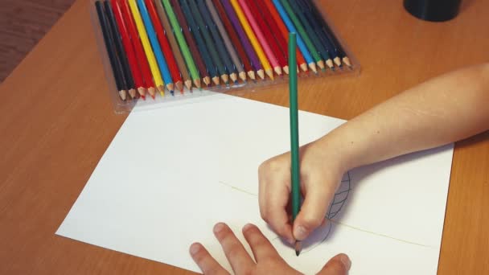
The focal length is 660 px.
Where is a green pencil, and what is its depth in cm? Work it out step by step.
Location: (293, 135)
Edges: (292, 32), (297, 254)
Size in the image = sqrt((297 - 292)^2 + (254 - 32)^2) = 222 px
Real size ≈ 16.5 cm
Distance from the camera = focal length * real size / size in the image = 660 * 16.5 / 222 = 49.1 cm
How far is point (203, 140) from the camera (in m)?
0.62
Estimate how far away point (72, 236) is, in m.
0.55
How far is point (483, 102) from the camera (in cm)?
58.3
